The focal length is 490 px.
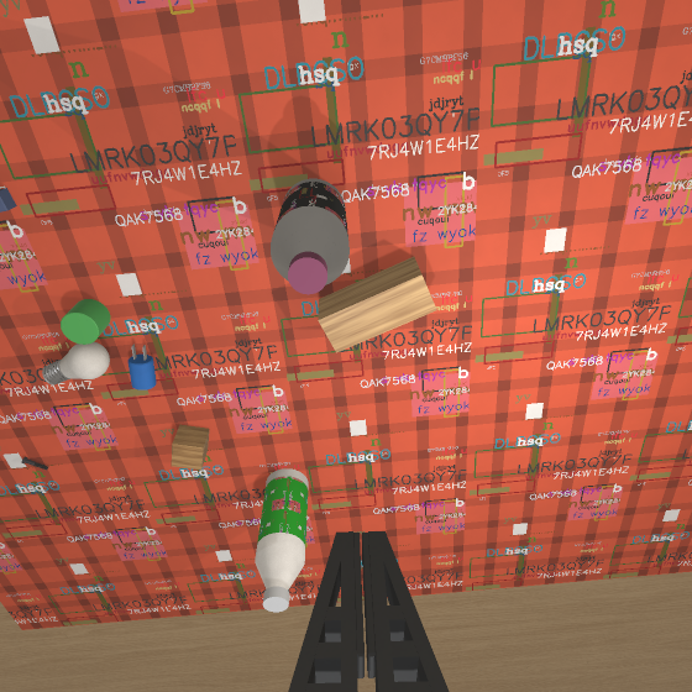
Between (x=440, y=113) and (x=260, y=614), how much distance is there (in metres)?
2.43

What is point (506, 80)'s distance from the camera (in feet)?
1.55

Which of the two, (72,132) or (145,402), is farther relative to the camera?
(145,402)

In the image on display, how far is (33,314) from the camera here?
1.906ft

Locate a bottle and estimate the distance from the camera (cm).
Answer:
[310,236], 39.0 cm

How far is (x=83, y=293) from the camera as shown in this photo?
0.57 meters

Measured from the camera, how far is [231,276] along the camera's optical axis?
56.4 cm

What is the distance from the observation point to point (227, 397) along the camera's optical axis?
2.133 ft

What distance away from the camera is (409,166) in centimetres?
50.9

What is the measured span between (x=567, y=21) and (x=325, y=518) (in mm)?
693

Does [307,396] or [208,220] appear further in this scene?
[307,396]

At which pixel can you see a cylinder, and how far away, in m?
[85,321], 0.547 m

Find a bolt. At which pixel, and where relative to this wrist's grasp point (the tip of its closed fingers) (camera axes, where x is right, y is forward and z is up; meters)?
[33, 464], offset (-0.440, 0.559, -0.113)

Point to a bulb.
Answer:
(78, 363)

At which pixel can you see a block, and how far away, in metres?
(375, 305), 0.529 metres

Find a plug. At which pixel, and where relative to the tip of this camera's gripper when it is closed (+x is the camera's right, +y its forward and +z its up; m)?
(141, 370), offset (-0.251, 0.465, 0.023)

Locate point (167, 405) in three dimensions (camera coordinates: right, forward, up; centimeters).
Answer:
(-23.7, 65.4, -8.0)

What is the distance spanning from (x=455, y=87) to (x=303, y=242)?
233 mm

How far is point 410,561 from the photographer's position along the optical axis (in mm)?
835

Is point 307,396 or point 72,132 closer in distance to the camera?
point 72,132

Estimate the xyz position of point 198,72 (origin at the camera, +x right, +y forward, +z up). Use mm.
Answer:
(-138, 460, 255)

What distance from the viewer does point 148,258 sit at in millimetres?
551

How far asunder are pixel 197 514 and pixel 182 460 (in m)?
0.16
